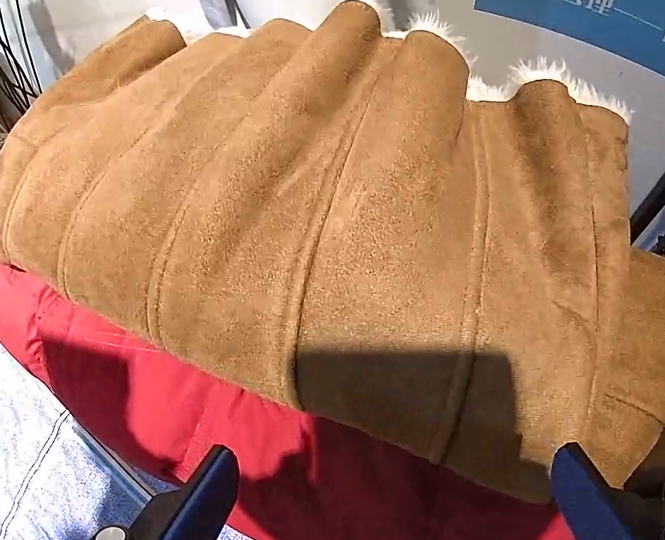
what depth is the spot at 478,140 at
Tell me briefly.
From where the picture was taken, the spot at 478,140 is about 0.233 m away.
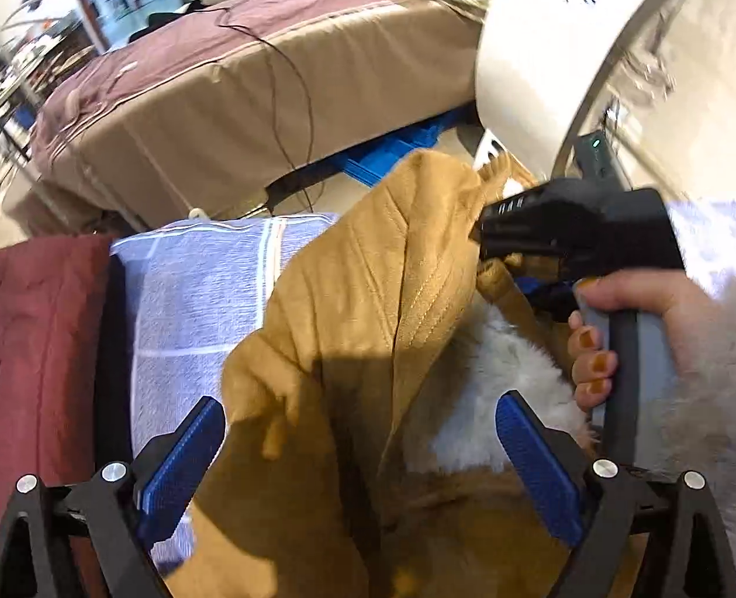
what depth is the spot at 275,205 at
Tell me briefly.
From where the picture was taken, the spot at 275,205 is about 1.216 m away.
